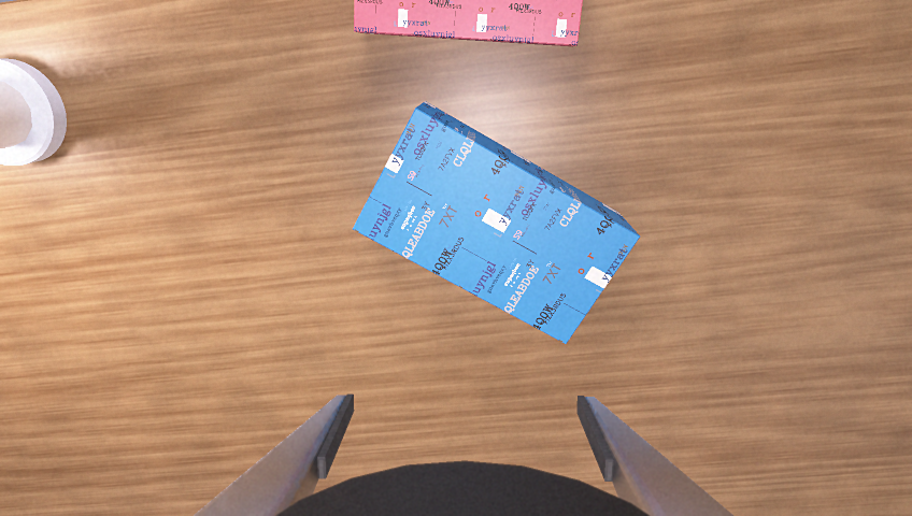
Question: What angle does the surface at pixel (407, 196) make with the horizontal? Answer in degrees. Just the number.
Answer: 0

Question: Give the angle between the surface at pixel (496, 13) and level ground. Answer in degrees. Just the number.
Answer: 0

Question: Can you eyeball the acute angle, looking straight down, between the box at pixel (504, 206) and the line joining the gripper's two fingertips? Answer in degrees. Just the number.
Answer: 29

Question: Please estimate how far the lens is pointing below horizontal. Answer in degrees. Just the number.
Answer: 72

